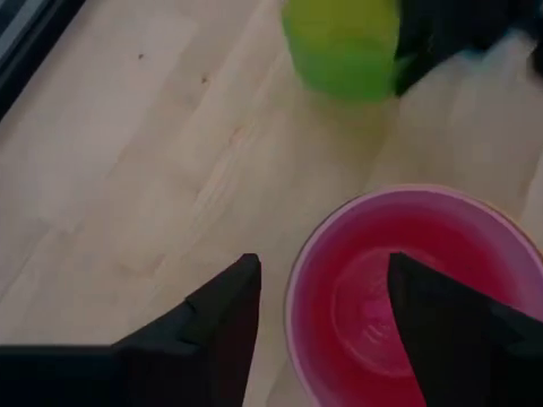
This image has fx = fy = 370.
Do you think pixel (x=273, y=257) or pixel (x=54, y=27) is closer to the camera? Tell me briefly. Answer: Closer: pixel (x=273, y=257)
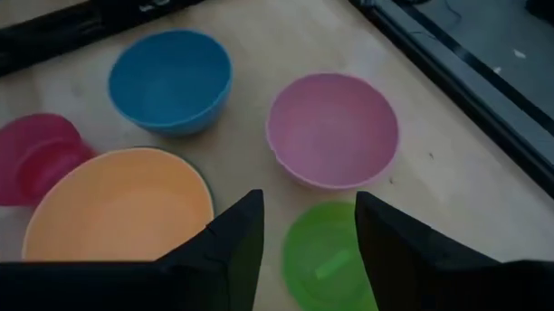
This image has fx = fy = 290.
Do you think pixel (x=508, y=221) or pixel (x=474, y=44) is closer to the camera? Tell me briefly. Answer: Closer: pixel (x=508, y=221)
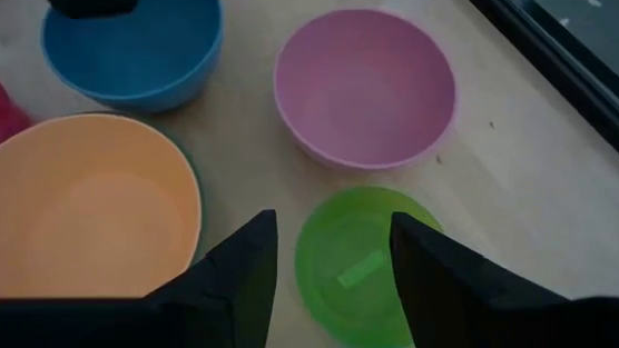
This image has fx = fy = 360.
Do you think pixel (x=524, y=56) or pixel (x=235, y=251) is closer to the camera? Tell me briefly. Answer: Closer: pixel (x=235, y=251)
